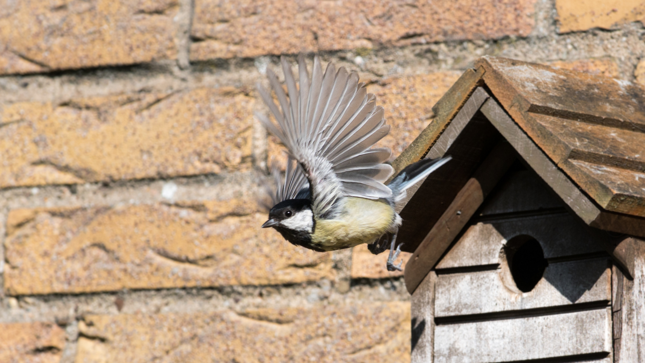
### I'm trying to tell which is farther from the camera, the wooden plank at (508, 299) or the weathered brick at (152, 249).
weathered brick

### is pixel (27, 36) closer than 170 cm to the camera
yep

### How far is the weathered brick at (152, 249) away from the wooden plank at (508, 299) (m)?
0.280

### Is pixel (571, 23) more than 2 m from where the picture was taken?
nope

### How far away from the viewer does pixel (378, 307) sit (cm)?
74.2

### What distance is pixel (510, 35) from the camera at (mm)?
748

